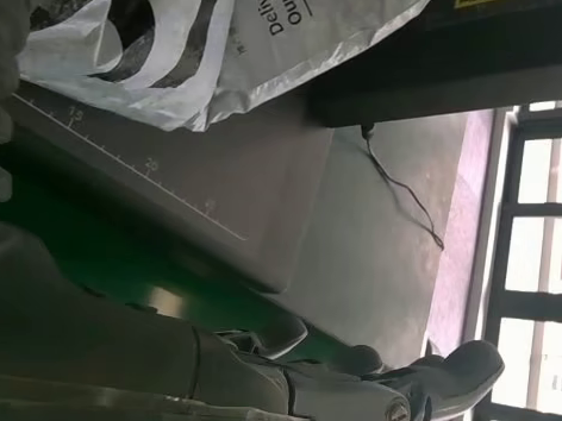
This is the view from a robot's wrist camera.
Input: closest to cam between the point at (x=135, y=296) and the point at (x=19, y=187)?
Output: The point at (x=19, y=187).
Input: closest to cam between the point at (x=37, y=221) and the point at (x=248, y=313)?
Output: The point at (x=37, y=221).
